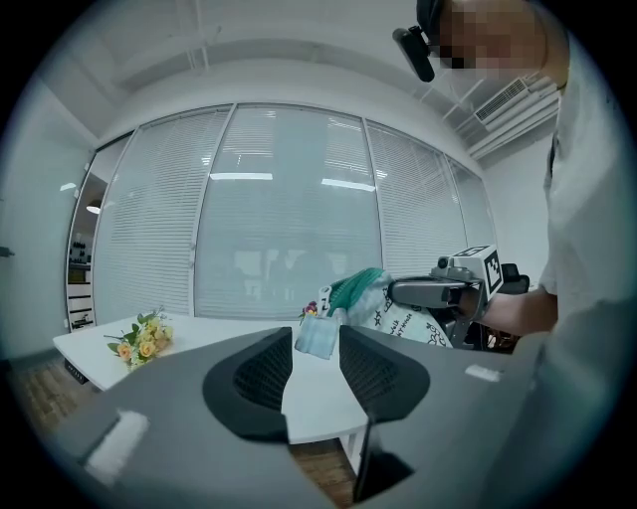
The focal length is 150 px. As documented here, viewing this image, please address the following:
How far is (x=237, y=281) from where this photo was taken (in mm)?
714

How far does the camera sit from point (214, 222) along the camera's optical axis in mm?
720

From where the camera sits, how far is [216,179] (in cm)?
74.5

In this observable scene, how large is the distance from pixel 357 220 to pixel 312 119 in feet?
2.879

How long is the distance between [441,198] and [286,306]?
154.8 cm

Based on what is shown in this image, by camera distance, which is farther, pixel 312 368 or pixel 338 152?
pixel 338 152

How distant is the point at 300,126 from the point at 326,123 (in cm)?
22.0

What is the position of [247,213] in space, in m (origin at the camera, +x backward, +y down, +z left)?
(-0.761, -0.223, 0.392)

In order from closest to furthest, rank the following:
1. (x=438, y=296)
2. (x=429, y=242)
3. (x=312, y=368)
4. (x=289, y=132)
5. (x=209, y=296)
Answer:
(x=438, y=296) < (x=312, y=368) < (x=209, y=296) < (x=289, y=132) < (x=429, y=242)

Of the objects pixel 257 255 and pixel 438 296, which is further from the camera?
pixel 257 255

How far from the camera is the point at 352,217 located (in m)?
0.873

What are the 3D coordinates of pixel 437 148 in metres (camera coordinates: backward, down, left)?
(-1.211, -1.182, -1.324)

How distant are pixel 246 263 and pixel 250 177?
0.508 m

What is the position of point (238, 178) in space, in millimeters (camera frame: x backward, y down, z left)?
(-771, -447, 476)

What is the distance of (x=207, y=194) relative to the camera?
0.726 metres

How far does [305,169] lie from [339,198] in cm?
28.2

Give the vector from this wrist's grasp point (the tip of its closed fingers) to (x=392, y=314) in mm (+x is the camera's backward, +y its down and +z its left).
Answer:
(-53, 20, -81)

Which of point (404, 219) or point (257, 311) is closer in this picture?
point (257, 311)

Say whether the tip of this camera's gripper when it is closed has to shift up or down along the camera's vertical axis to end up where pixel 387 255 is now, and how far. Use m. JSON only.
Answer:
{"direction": "up", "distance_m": 0.040}

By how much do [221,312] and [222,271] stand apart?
0.712 feet

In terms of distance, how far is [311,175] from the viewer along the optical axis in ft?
2.803

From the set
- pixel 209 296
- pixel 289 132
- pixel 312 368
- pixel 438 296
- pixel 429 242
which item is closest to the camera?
pixel 438 296

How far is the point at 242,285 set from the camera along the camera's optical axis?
71.7 cm

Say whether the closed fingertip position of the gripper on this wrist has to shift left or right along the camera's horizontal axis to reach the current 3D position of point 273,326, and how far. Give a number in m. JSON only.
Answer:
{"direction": "left", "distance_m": 0.217}

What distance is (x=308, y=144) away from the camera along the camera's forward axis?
2.894 feet

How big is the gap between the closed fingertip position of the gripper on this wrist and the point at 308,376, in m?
0.307

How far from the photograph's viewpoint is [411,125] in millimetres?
1174
